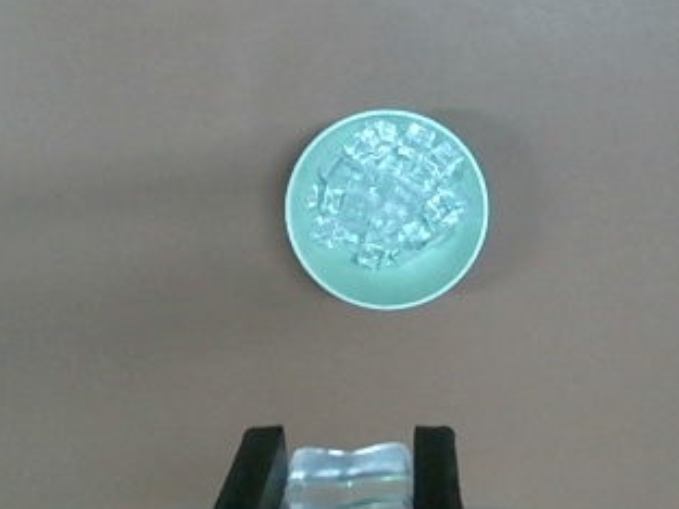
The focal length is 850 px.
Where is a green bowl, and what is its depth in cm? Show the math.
Pixel: (421, 281)
Opposite edges: (286, 209), (488, 209)
Span in the image = 488 - 286 = 202 px
Real span: about 13.6 cm
Distance from the camera = focal length * real span / span in the image = 850 * 13.6 / 202 = 57.2 cm
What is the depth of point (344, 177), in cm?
58.0
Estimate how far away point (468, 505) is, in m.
0.640
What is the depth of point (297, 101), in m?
0.599
